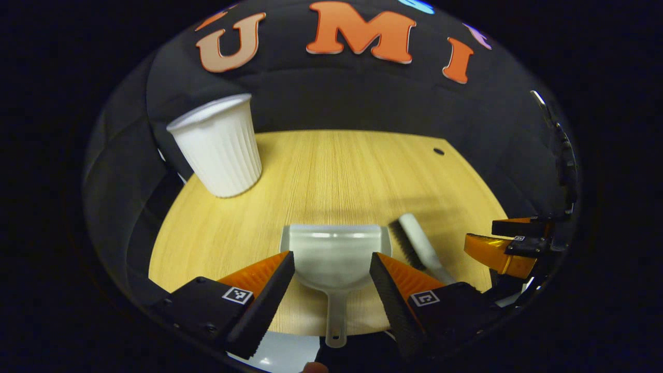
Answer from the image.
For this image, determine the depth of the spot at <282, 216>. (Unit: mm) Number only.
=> 300
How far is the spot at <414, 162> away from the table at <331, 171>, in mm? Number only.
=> 244
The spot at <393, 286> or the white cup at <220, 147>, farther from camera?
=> white cup at <220, 147>
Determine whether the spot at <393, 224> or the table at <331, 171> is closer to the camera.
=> spot at <393, 224>
